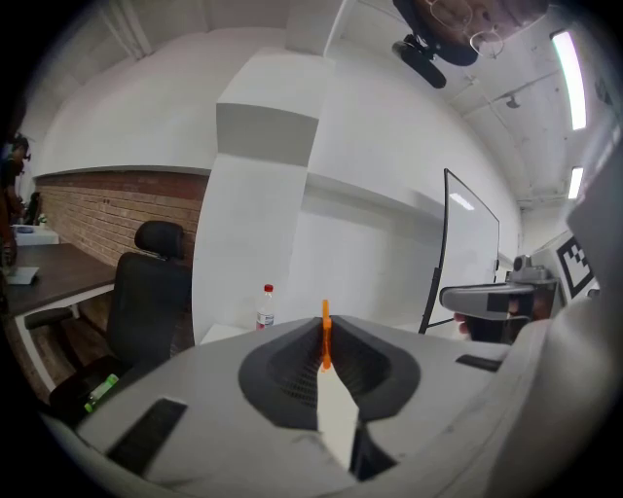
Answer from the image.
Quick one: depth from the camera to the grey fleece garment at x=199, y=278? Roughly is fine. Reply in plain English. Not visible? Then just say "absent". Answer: absent
